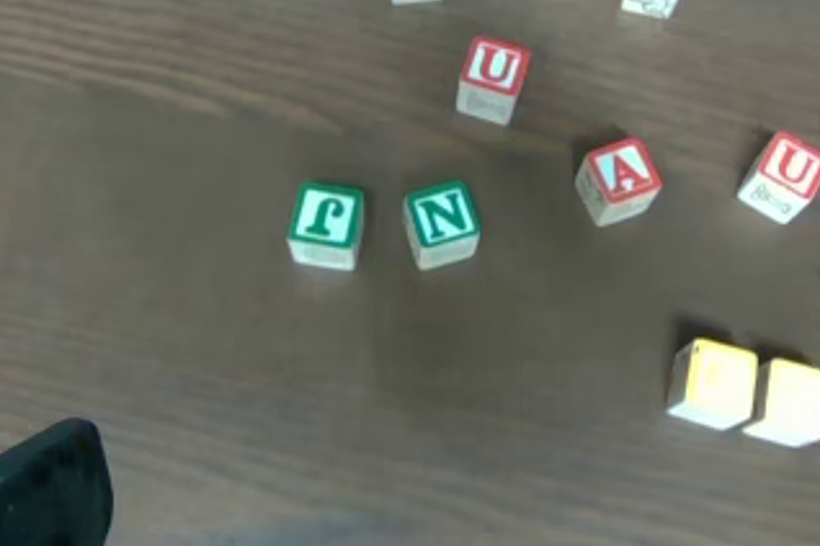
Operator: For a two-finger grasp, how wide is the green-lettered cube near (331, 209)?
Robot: Roughly 3.3 centimeters.
